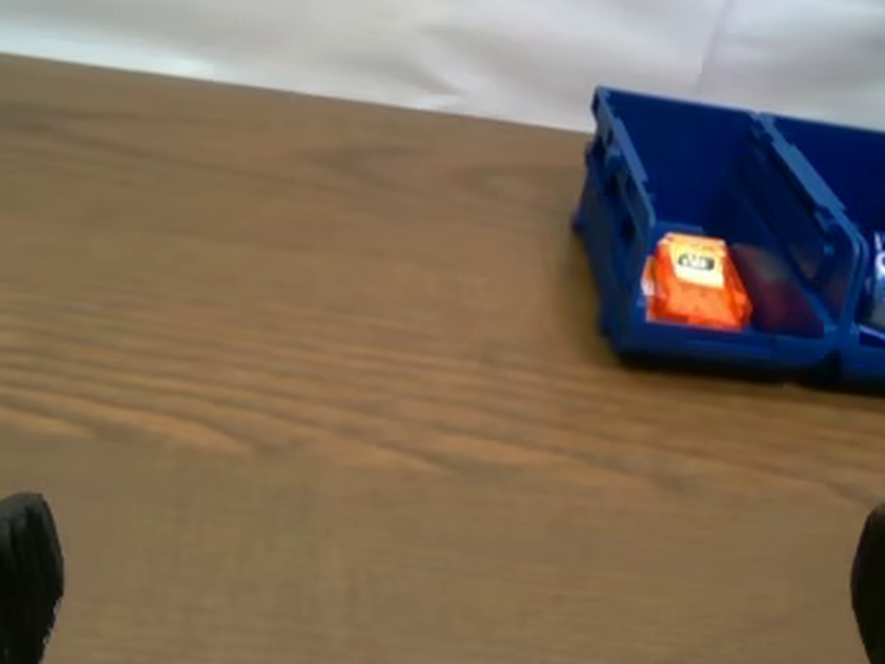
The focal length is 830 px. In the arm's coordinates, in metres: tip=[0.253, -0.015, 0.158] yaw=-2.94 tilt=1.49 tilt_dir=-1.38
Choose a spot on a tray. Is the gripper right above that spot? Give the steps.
Tray: at (611, 235)
Spot straight below the gripper: below the picture
Gap right in the picture ≈ 0.099 m
Gap up in the picture ≈ 0.317 m
Picture right, in the arm's axes = (cos(yaw), sin(yaw)) = (cos(-2.94), sin(-2.94)) = (-0.980, -0.200)
Picture up, in the arm's axes = (-sin(yaw), cos(yaw)) = (0.200, -0.980)
Move = gap right × picture right + gap up × picture up = 0.099 × (-0.980, -0.200) + 0.317 × (0.200, -0.980) = (-0.034, -0.330) m
Goal = tip + move = (0.253, -0.015) + (-0.034, -0.330) = (0.219, -0.345) m
Length of the move = √((-0.034)² + (-0.330)²) = 0.332 m
Lined up (within 0.02 m)? 0.332 ≥ 0.02, so no
